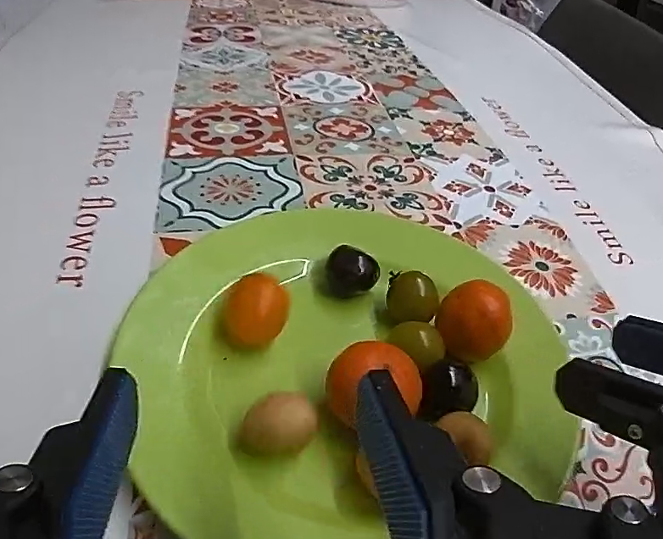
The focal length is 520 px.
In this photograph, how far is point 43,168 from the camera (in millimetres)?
353

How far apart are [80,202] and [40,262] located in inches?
2.50

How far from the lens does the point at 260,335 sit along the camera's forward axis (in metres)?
0.24

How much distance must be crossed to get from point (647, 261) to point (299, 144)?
0.30 metres

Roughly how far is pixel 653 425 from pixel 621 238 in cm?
30.2

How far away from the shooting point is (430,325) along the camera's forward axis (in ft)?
0.81

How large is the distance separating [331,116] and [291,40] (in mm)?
229

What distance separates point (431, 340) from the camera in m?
0.24

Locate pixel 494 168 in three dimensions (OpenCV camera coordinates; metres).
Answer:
(0.141, -0.084, 0.424)

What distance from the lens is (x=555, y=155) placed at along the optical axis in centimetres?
46.4

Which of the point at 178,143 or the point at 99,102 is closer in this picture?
the point at 178,143

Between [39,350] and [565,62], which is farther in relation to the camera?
[565,62]

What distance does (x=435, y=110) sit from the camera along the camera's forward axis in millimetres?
497

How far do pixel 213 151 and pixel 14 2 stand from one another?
1.71 metres

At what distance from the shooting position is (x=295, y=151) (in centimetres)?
40.5

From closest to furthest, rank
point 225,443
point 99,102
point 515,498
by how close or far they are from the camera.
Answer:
point 515,498 < point 225,443 < point 99,102

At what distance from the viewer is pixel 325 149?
41.2 cm

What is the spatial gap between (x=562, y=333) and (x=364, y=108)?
0.943 ft

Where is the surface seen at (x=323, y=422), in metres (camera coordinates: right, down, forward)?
(-0.002, 0.067, 0.223)

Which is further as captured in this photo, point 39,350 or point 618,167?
point 618,167

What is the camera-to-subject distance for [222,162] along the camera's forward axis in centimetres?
38.0

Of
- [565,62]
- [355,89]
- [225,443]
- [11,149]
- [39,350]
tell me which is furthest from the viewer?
[565,62]

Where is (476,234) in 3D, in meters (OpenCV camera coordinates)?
(0.100, -0.023, 0.348)
